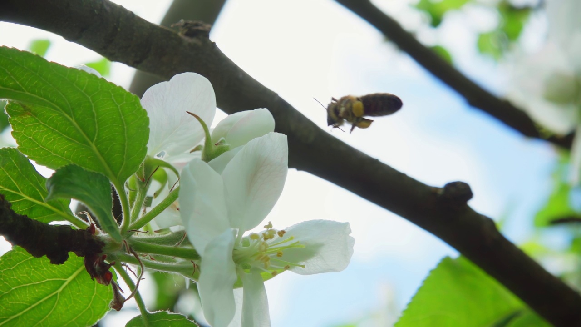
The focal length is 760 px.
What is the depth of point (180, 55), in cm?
17.4
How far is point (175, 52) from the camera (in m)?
0.173
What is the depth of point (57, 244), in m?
0.135
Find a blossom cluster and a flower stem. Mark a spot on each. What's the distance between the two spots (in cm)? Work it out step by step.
Blossom cluster: at (233, 200), depth: about 14.4 cm
Flower stem: at (163, 266), depth: about 14.6 cm
Gap in the image plane: about 1.9 cm
Depth gap = 14.6 - 14.4 = 0.2 cm
Straight-line distance = sqrt(gap in the image plane^2 + depth gap^2) = sqrt(1.9^2 + 0.2^2) = 1.9 cm
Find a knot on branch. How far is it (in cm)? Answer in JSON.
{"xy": [193, 28], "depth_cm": 17.6}
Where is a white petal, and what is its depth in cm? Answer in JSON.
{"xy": [255, 180], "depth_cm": 14.7}
